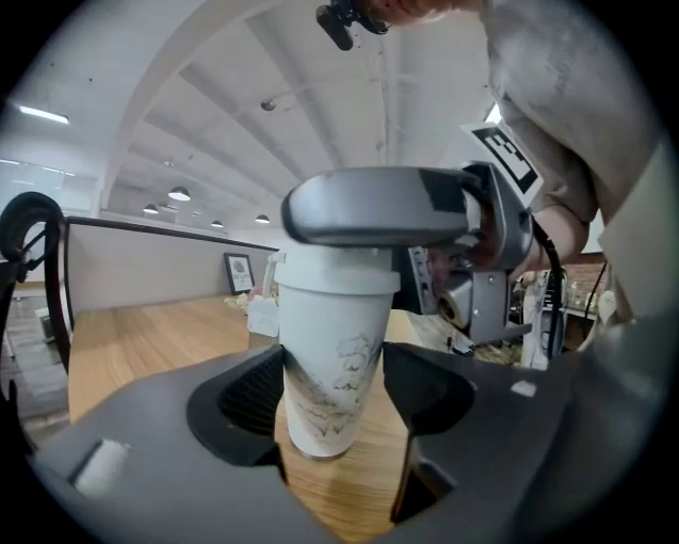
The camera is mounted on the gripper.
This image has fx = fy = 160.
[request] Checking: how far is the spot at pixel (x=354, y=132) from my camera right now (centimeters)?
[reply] Somewhere near 271.9 cm.
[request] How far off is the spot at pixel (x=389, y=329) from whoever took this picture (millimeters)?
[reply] About 475 mm from the camera.
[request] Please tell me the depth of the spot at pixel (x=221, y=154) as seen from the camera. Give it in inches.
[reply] Close to 126.6 in.
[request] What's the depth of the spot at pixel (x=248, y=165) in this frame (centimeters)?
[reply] Looks like 400.9 cm.
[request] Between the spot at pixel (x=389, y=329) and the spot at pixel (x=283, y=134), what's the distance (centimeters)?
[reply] About 446.7 cm apart.
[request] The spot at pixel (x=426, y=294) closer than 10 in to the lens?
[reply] Yes
